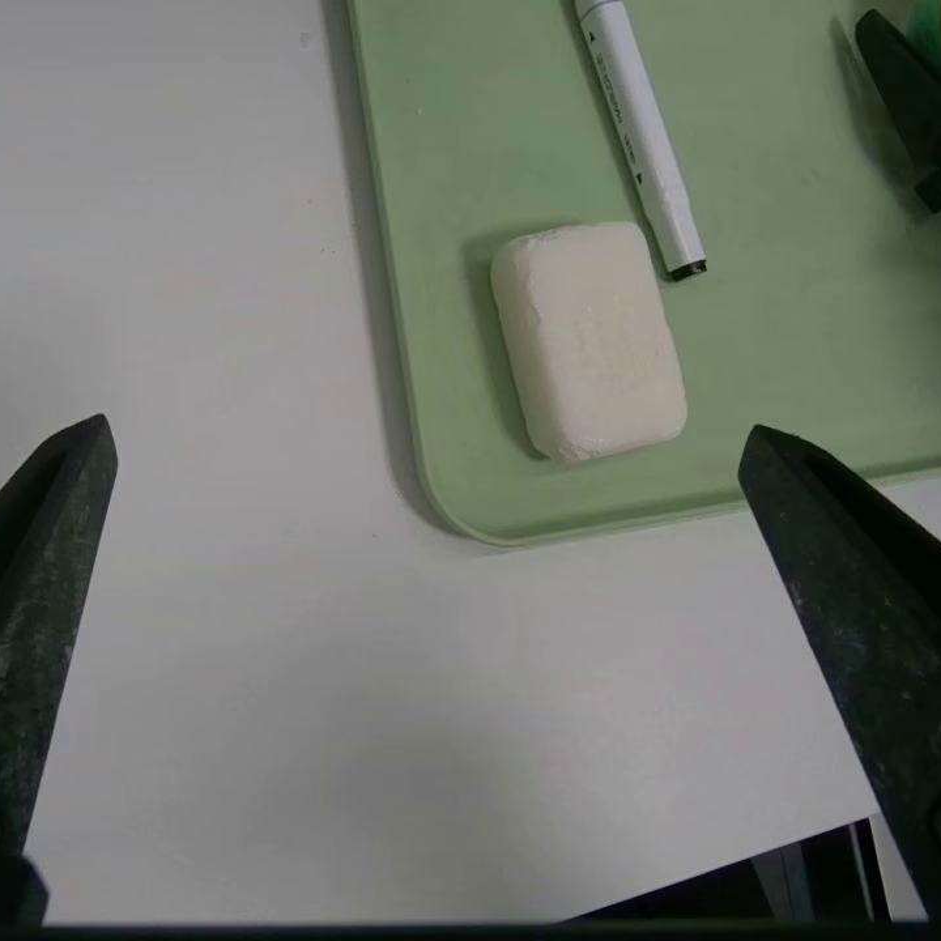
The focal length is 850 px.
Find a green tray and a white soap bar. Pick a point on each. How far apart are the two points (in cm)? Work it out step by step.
Green tray: pixel (876, 328), depth: about 38.5 cm
White soap bar: pixel (574, 282), depth: about 30.8 cm
Offset in the image plane: about 15.9 cm
Depth offset = 38.5 - 30.8 = 7.7 cm
Straight-line distance = sqrt(offset in the image plane^2 + depth offset^2) = sqrt(15.9^2 + 7.7^2) = 17.7 cm
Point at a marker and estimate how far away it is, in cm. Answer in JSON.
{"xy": [614, 63], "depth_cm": 34.2}
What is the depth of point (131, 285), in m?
0.289
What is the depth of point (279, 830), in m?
0.286
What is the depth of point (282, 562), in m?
0.296
